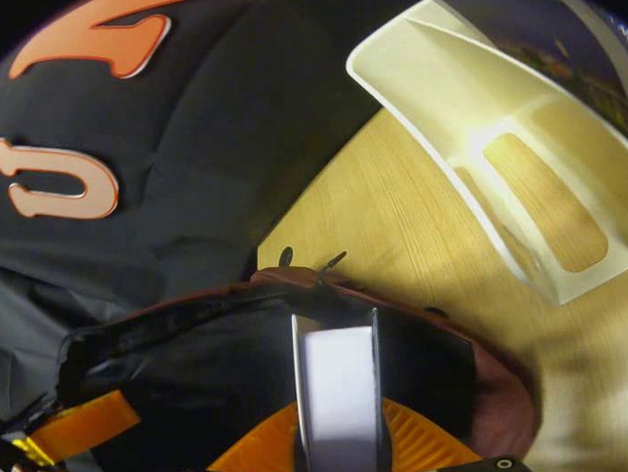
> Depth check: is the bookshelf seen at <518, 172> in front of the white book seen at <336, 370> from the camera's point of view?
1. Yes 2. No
2. No
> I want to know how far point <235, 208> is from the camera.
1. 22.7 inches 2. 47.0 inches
1. 22.7 inches
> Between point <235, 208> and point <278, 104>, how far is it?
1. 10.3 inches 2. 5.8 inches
1. 10.3 inches
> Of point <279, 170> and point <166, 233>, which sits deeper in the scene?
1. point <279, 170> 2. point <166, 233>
2. point <166, 233>
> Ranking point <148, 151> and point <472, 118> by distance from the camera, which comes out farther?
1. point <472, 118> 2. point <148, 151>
2. point <148, 151>
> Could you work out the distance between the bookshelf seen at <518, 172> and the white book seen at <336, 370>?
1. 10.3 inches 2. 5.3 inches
1. 10.3 inches
